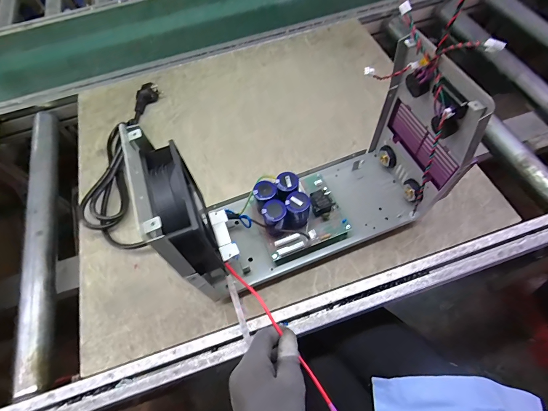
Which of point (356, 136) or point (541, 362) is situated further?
point (541, 362)

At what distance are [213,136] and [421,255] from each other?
443mm

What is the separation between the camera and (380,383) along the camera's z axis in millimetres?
460

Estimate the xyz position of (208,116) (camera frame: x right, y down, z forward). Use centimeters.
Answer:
(-14.1, -19.1, 63.0)

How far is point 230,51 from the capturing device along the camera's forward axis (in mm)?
720

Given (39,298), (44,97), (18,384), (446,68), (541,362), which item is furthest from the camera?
(541,362)

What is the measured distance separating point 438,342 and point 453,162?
111.0cm

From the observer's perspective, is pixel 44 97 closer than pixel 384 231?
No

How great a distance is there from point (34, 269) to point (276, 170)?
17.86 inches

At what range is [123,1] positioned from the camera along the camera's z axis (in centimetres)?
87.3

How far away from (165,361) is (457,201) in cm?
52.2

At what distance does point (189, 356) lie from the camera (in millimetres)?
413

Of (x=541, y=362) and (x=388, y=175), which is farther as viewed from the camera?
(x=541, y=362)

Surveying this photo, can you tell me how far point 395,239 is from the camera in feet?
1.530

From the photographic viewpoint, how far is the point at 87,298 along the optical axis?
0.457 m

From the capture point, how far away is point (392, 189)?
503 millimetres

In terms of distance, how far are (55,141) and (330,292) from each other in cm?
68.8

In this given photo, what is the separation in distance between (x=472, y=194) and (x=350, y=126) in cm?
24.4

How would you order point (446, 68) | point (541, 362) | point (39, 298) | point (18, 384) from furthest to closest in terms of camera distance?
point (541, 362) > point (39, 298) > point (18, 384) > point (446, 68)

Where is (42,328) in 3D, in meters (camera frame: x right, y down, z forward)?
(-0.366, 0.195, 0.464)

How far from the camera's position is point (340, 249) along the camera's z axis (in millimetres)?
464

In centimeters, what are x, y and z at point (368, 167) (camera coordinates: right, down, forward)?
(16.8, -6.7, 51.8)

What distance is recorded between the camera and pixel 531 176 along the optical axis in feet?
1.824
